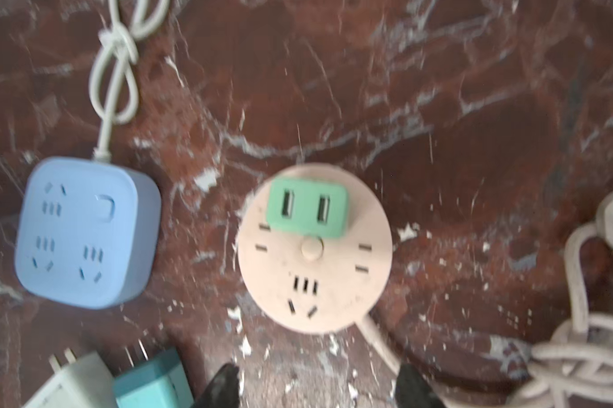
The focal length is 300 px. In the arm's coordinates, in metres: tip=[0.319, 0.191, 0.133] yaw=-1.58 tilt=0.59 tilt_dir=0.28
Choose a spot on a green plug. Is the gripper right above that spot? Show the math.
Green plug: at (308, 206)
Going straight down, the gripper lands at: (339, 307)
Offset right in the picture: about -0.010 m
Offset up in the picture: about 0.056 m
Picture right, in the arm's axes = (cos(yaw), sin(yaw)) = (cos(-1.58), sin(-1.58)) = (-0.009, -1.000)
Picture up, in the arm's axes = (-sin(yaw), cos(yaw)) = (1.000, -0.009)
Move = offset right * picture right + offset up * picture up = -0.010 * (-0.009, -1.000) + 0.056 * (1.000, -0.009) = (0.056, 0.009) m
Target = tip + move = (0.319, 0.191) + (0.056, 0.009) = (0.375, 0.200) m
Length of the move = sqrt(0.056^2 + 0.009^2) = 0.057 m
Lined up (within 0.02 m)? 0.057 >= 0.02, so no
